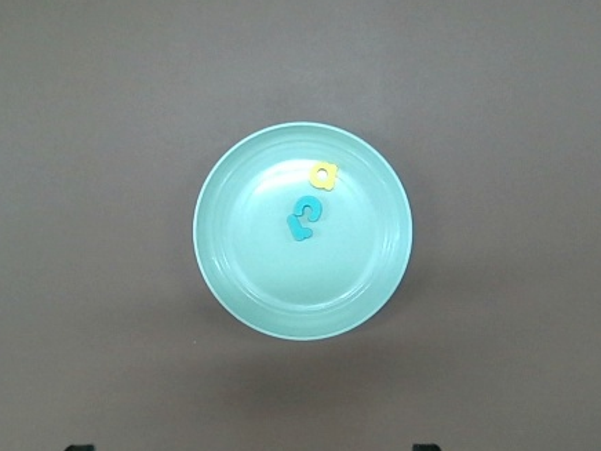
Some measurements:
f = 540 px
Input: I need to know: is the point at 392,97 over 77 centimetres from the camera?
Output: no
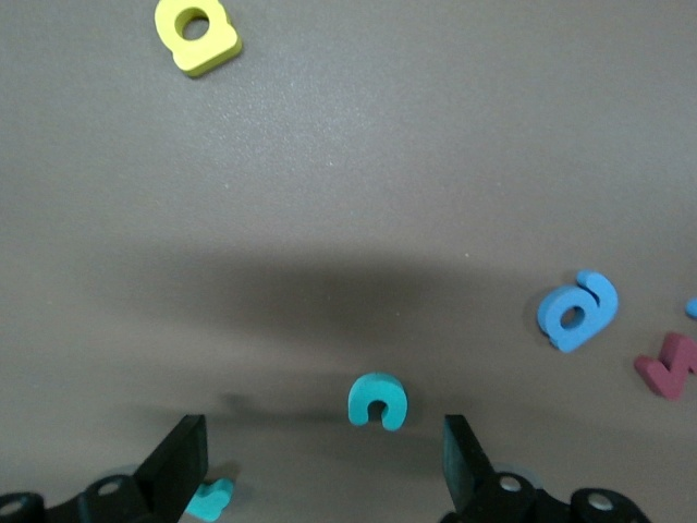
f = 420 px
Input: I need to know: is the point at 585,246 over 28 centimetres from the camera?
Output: no
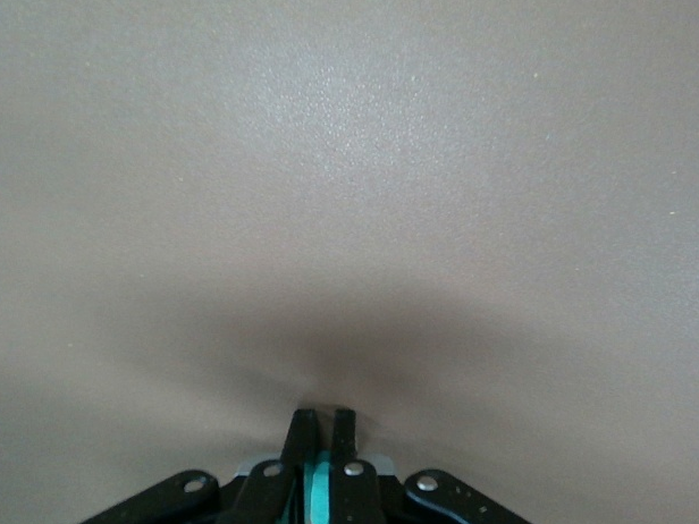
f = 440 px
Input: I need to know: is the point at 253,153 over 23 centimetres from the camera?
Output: no
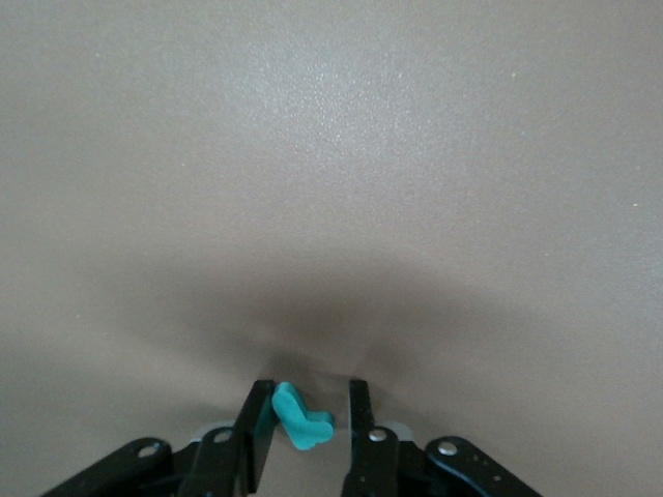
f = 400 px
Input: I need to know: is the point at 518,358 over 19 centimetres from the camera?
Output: no
